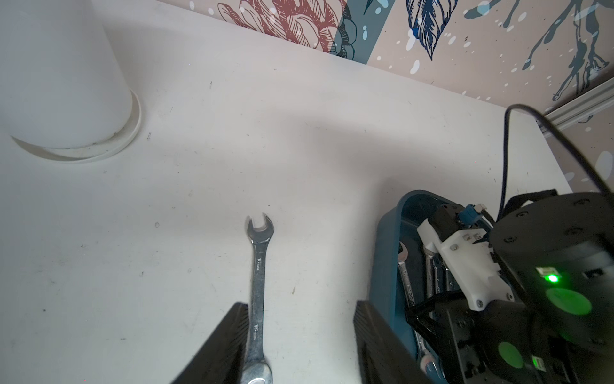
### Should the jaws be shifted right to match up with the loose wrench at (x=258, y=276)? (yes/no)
No.

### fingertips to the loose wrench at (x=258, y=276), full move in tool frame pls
Left by 2.1 inches, down by 4.2 inches and forward by 4.5 inches.

